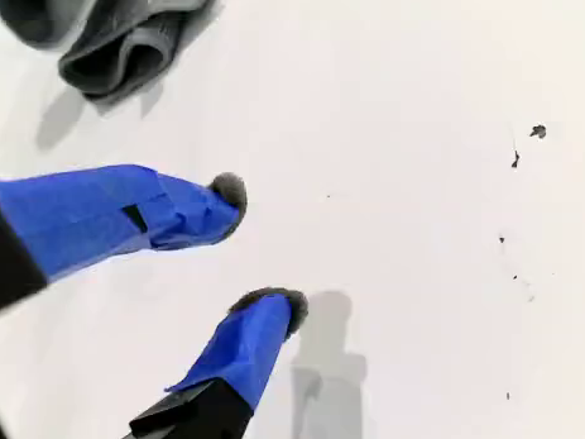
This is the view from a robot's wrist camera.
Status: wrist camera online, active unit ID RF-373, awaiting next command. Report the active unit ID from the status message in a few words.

RF-373

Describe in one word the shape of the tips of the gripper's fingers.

rounded

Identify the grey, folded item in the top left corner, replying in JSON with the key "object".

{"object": "folded cloth"}

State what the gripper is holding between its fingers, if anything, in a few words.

nothing, it's empty

Could you work out the distance between the spot at pixel (473, 101) and the towel seen at (132, 8)? I need it in millimetres. Leave out the unit.

204

